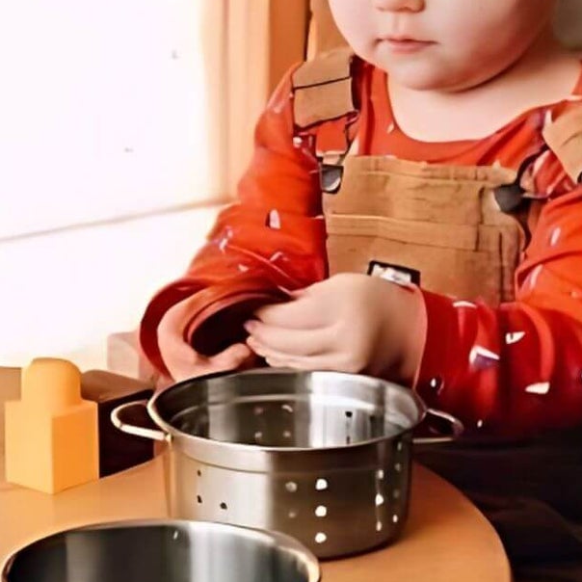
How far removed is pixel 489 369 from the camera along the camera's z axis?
103cm

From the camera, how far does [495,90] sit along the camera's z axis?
3.72 ft

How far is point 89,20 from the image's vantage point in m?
2.61

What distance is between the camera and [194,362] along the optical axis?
1076 millimetres

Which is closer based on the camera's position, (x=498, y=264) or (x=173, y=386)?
(x=173, y=386)

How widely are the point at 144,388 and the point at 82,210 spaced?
1644 mm

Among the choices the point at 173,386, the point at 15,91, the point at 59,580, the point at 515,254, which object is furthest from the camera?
the point at 15,91

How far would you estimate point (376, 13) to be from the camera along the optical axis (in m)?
1.10

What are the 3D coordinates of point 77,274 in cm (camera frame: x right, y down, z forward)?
(-26, -2, 253)

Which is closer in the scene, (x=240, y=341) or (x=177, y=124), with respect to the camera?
(x=240, y=341)

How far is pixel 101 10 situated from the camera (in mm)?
2611

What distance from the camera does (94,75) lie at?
2625 millimetres

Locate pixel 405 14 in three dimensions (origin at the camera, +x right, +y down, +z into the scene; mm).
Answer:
(60, -145, 1094)

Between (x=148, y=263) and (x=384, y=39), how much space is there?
1.48 metres

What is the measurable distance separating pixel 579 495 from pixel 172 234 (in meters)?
1.57

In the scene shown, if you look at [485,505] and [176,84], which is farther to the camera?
[176,84]

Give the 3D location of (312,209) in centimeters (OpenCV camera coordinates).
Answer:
(1, -5, 120)

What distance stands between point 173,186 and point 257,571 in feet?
6.47

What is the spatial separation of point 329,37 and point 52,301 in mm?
500

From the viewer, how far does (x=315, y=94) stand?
46.9 inches

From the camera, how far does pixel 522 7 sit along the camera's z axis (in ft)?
3.59

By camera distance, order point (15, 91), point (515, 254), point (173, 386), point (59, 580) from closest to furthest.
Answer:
point (59, 580) < point (173, 386) < point (515, 254) < point (15, 91)

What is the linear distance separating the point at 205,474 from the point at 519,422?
0.88 ft
